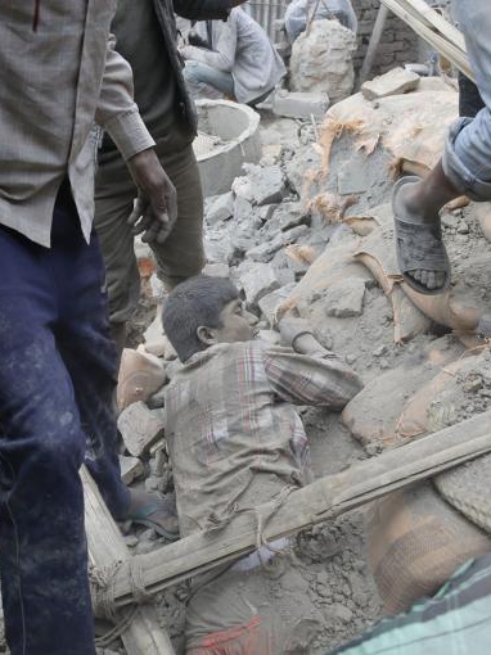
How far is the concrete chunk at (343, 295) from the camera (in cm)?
352.1
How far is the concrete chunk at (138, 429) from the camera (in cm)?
320.3
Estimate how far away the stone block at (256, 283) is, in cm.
435.5
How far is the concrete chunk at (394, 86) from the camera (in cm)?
527.1
